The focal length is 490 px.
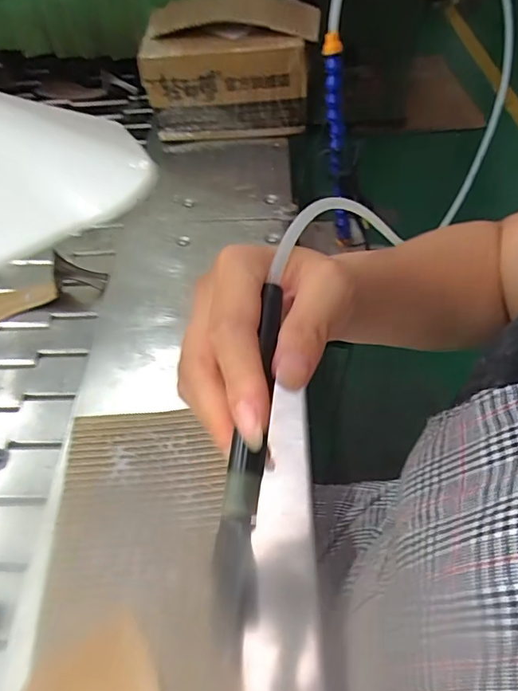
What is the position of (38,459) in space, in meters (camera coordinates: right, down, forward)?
(-0.241, 0.125, 0.534)

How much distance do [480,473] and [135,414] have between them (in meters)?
0.359

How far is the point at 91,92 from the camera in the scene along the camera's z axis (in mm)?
1109

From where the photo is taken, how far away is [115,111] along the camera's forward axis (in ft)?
3.482

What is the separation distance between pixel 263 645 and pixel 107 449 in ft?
0.802

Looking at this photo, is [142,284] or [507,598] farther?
[142,284]

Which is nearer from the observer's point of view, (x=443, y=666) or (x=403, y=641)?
(x=443, y=666)

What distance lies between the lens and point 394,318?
33.3 cm

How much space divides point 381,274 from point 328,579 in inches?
13.14

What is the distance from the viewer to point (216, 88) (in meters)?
0.795

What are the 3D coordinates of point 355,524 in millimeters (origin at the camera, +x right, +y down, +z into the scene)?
(100, 186, 504)

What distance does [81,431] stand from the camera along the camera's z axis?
1.623ft

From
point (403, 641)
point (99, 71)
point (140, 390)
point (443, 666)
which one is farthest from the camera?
point (99, 71)

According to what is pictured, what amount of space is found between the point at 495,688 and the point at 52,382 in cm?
54.6

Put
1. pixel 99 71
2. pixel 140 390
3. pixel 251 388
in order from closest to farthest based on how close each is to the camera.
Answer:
pixel 251 388 < pixel 140 390 < pixel 99 71

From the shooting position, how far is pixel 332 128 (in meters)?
0.638

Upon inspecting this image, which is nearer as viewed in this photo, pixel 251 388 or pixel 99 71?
pixel 251 388

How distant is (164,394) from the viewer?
526 millimetres

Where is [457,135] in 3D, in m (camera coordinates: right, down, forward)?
(1.013, -1.076, 2.553)

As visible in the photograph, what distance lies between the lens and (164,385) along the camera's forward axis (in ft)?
1.744

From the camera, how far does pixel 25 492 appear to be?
1.677ft

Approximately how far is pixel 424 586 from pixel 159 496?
275mm

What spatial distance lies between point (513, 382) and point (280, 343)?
127 mm
